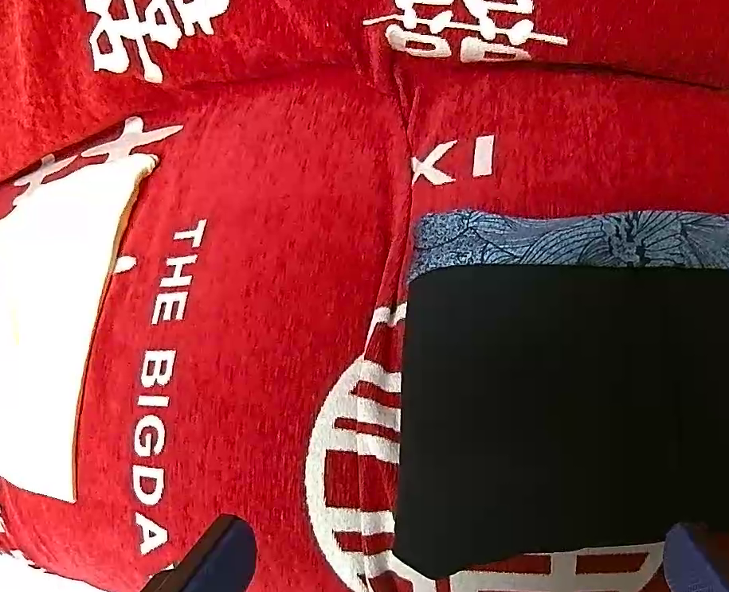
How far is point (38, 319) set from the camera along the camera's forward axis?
43.5 cm

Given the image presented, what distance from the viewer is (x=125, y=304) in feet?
1.334

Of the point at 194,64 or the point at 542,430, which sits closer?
the point at 542,430

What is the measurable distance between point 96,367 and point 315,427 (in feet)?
0.707

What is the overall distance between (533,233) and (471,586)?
22.9 centimetres

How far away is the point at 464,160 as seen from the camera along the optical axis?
1.312 ft

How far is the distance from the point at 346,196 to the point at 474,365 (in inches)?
8.77

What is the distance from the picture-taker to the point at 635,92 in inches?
15.08

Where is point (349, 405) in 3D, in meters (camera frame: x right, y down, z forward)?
(-0.011, 0.075, 0.337)

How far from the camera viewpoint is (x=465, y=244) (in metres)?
0.259

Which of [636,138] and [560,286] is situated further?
[636,138]

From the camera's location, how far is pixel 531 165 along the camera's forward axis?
14.58 inches

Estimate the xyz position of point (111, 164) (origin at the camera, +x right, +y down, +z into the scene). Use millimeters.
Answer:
(-295, -159, 501)

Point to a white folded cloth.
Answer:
[15, 344]

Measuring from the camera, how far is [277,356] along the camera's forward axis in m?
0.357

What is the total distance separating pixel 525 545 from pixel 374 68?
1.361ft

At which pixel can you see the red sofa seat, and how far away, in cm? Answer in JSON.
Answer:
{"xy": [262, 313], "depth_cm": 37.3}

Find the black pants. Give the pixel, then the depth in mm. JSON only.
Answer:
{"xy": [617, 412], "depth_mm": 215}

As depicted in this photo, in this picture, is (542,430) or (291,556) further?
(291,556)

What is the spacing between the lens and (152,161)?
0.481 meters
